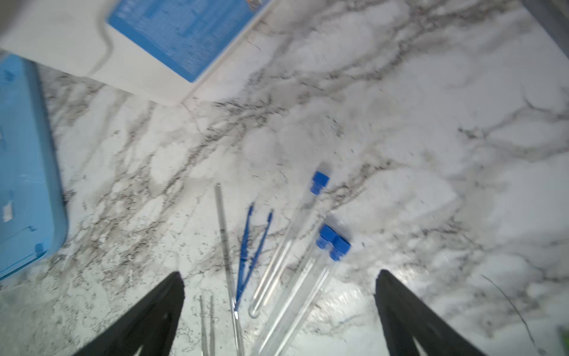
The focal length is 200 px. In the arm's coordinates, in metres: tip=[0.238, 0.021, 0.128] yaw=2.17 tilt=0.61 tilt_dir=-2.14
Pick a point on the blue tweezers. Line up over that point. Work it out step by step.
Blue tweezers: at (244, 252)
Going straight down, the gripper lands at: (303, 232)
Gap right in the picture ~ -0.066 m
Gap up in the picture ~ -0.022 m
Picture right, in the arm's axes = (cos(yaw), sin(yaw)) = (cos(2.17), sin(2.17)) = (-0.564, 0.826)
Picture up, in the arm's axes = (-sin(yaw), cos(yaw)) = (-0.826, -0.564)
Move = gap right * picture right + gap up * picture up = -0.066 * (-0.564, 0.826) + (-0.022) * (-0.826, -0.564) = (0.055, -0.042) m
Goal = tip + move = (0.238, 0.021) + (0.055, -0.042) = (0.293, -0.021) m
Distance to move = sqrt(0.055**2 + (-0.042)**2) = 0.069 m
Lined up before moving (within 0.02 m)? 0.069 >= 0.02, so no
